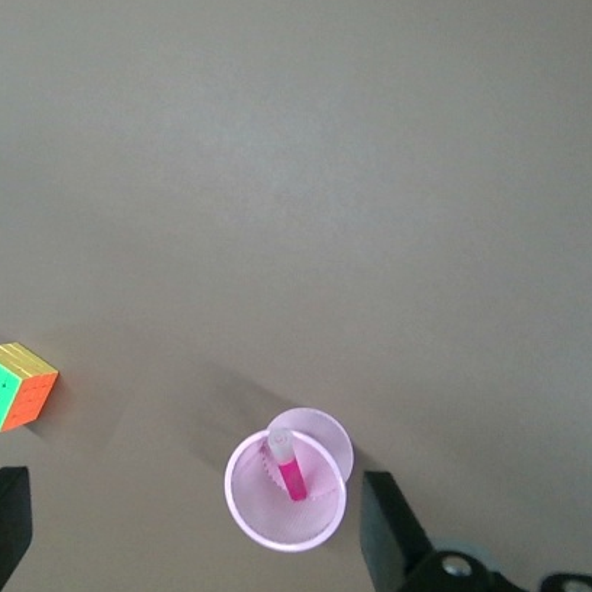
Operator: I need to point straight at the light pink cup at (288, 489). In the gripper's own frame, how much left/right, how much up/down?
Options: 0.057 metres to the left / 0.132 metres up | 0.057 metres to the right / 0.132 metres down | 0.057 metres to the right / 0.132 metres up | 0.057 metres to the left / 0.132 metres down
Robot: 0.057 metres to the right / 0.132 metres down
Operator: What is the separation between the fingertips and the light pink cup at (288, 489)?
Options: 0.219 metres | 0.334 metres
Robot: 0.334 metres
